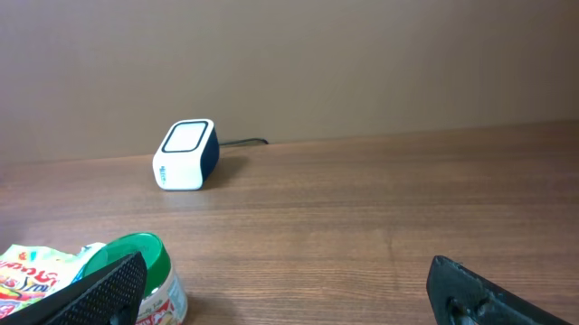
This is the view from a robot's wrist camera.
Q: In the wrist cam view, is the jar up or down from where the gripper points, and by how much? Tell me briefly.
A: Target offset 0.136 meters down.
Q: can u tell if the jar is left or right of gripper
Tell me briefly.
A: Left, that's it.
Q: Going 0.2 meters along the direction the fingers point: short of the jar still? Return a boolean.
A: False
